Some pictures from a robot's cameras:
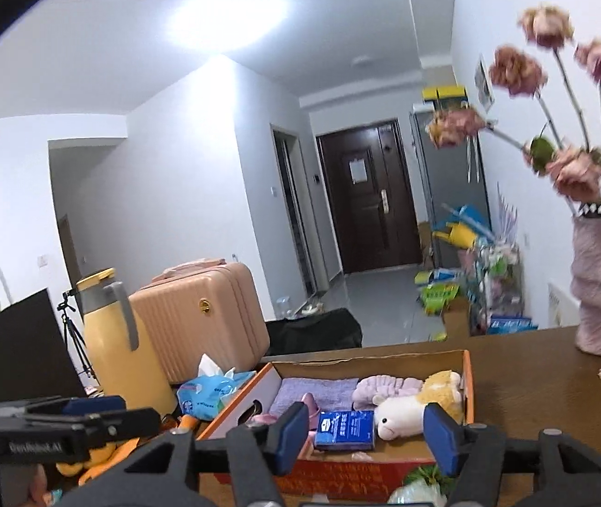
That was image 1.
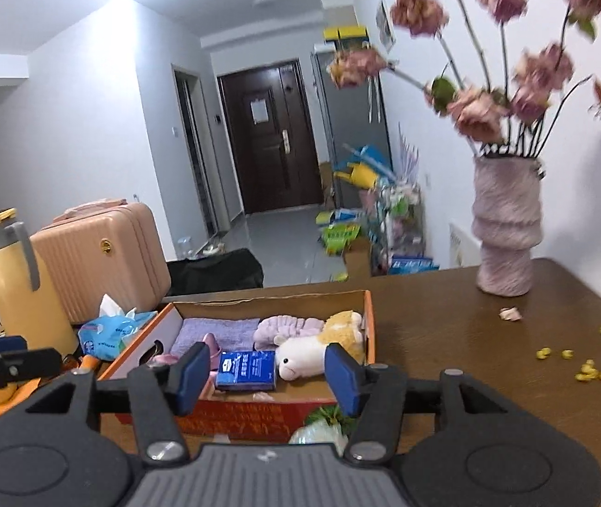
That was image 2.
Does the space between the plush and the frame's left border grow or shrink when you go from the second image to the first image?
grow
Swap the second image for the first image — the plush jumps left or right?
right
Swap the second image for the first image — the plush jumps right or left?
right
